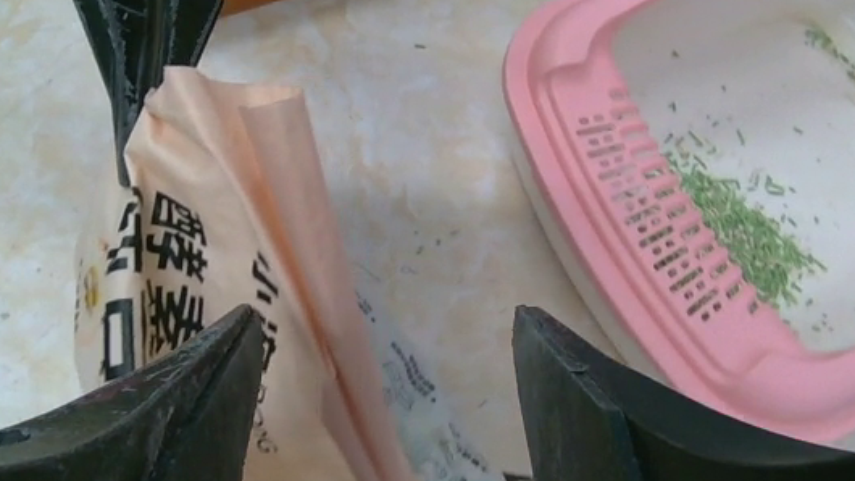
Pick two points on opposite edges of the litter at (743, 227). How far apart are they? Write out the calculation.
Actual span ≈ 11.2 cm
Edges: (686, 164), (800, 291)
Span in the image = √((800 - 686)² + (291 - 164)²) = 171 px
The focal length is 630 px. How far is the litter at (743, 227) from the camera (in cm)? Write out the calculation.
Distance from the camera = focal length · actual span / span in the image = 630 · 11.2 / 171 = 41.3 cm
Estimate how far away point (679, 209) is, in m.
0.331
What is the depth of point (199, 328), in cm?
17.0
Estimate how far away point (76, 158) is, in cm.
38.5
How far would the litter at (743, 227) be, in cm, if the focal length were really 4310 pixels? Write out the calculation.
Distance from the camera = focal length · actual span / span in the image = 4310 · 11.2 / 171 = 282.3 cm
